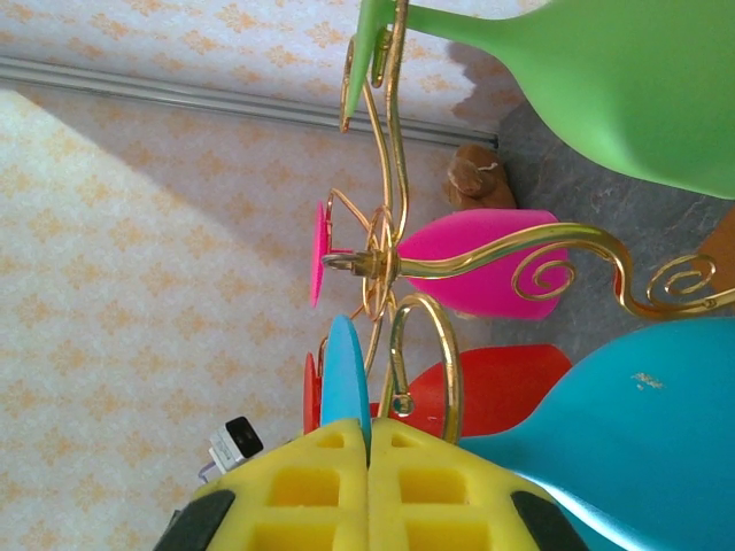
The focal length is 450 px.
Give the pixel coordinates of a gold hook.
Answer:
(453, 373)

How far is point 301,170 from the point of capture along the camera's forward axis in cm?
84.5

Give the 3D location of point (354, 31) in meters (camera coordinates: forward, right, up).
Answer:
(0.621, -0.025, 0.334)

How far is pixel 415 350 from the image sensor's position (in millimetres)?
851

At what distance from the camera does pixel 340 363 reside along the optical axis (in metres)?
0.124

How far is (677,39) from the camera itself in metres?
0.146

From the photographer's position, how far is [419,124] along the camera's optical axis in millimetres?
866

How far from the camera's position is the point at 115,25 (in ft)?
2.117

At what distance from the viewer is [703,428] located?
0.114 m

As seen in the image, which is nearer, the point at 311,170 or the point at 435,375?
the point at 435,375

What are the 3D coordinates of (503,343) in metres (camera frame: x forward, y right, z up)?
(0.748, 0.219, -0.120)

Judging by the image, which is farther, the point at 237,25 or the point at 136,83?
the point at 136,83

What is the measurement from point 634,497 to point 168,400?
784 mm

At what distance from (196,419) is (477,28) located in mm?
769

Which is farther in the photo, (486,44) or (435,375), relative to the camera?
(435,375)

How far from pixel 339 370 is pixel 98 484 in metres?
0.812

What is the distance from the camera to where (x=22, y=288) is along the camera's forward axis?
73.7 cm

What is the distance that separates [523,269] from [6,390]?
85.0 cm
